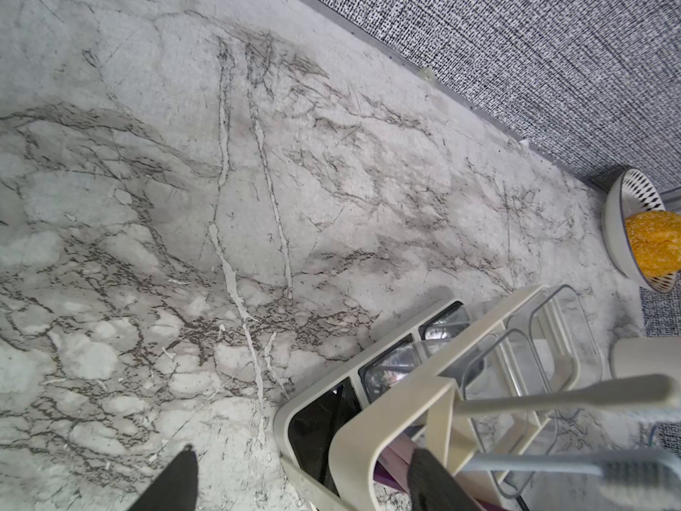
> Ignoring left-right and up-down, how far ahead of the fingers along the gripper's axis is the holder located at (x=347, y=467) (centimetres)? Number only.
3.3
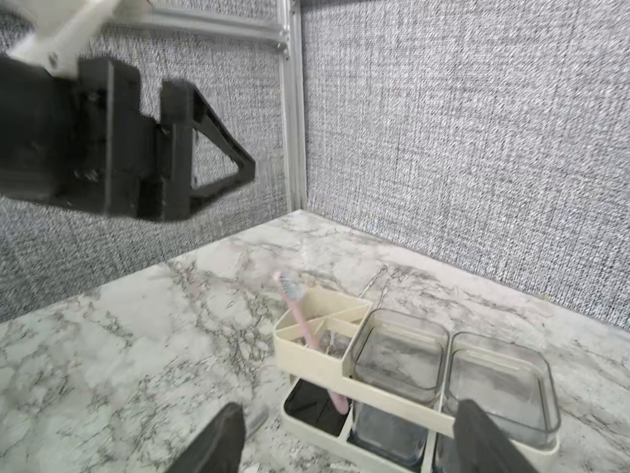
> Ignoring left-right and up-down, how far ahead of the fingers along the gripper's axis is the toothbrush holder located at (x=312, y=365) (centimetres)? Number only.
12.9
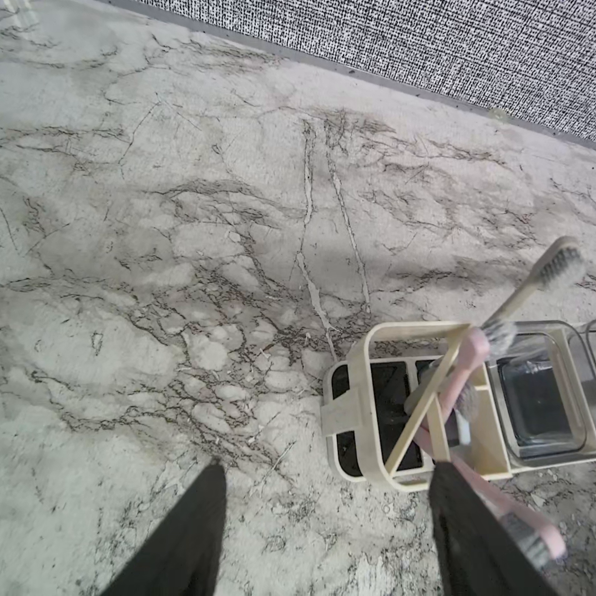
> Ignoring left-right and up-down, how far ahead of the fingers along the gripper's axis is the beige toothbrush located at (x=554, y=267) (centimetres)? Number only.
7.4
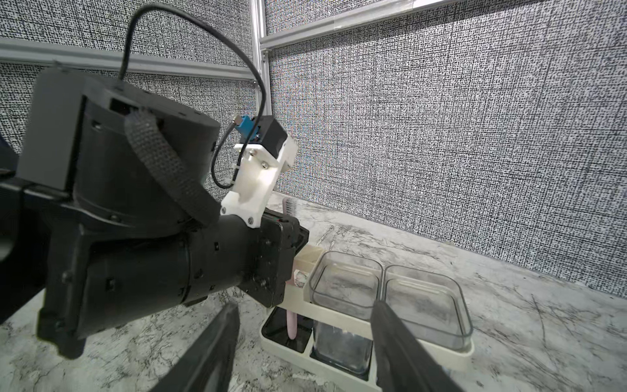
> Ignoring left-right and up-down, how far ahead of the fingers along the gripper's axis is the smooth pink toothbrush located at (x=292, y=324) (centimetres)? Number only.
11.4
